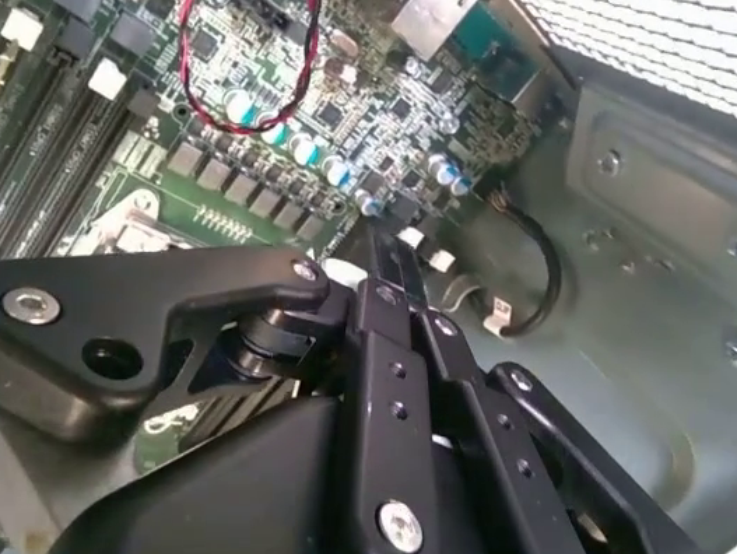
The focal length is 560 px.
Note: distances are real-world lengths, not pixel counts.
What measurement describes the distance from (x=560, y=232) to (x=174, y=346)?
0.508ft

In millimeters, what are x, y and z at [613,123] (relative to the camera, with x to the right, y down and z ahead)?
(68, -42, 153)

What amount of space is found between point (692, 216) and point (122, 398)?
13.2cm

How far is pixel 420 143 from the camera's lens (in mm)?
207

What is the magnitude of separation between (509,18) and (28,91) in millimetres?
139

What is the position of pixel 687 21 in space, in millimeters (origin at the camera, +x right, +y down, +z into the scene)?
(56, -45, 97)

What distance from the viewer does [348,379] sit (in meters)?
0.090

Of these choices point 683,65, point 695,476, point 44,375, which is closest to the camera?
point 44,375

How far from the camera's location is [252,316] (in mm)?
100

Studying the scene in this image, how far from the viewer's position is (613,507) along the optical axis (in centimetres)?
9.4

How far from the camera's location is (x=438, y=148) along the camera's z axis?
0.694 ft

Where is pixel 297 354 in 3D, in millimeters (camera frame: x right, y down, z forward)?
(-14, 15, 109)

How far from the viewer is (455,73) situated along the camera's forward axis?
19.6 centimetres

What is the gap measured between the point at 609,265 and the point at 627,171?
0.144 feet

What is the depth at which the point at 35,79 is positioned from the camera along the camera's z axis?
0.148 m

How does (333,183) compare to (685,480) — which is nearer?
(685,480)

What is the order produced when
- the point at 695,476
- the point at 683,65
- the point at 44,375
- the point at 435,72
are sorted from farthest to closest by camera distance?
the point at 435,72
the point at 695,476
the point at 683,65
the point at 44,375

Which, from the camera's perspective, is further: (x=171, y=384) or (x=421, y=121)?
(x=421, y=121)

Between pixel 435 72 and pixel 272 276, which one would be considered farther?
pixel 435 72

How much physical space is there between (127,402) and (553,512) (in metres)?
0.059

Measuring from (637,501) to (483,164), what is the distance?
0.154 meters

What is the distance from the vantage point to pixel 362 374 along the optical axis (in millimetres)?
88

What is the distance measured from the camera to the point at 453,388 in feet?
0.329
